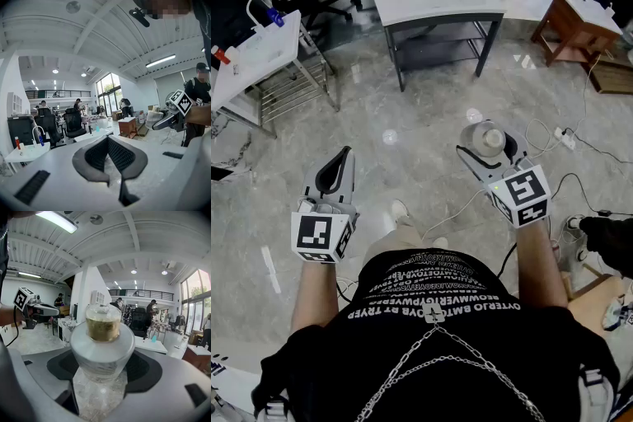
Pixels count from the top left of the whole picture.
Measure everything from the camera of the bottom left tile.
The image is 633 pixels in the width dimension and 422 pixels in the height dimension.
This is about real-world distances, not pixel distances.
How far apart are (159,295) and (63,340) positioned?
8174mm

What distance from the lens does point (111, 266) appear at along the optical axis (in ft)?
18.62

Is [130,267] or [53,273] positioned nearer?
[53,273]

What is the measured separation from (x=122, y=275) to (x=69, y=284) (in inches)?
243.77

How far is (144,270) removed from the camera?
514.7 centimetres

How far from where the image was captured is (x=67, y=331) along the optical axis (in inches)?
64.61

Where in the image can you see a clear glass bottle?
(102, 349)

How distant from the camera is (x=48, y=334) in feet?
6.53

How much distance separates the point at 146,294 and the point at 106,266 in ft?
17.49

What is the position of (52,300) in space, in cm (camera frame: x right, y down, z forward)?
(-384.5, -114.6, 356.4)

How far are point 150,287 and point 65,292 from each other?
834.6cm

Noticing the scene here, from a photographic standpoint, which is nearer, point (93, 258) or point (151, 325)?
point (93, 258)

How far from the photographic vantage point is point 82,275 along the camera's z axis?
172.5 centimetres

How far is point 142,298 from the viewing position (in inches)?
240.24

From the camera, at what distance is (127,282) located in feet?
23.41

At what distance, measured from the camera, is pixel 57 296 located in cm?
382.8

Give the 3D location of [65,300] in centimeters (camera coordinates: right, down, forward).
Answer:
(-325.6, -129.1, 442.3)

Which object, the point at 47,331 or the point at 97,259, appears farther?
the point at 47,331
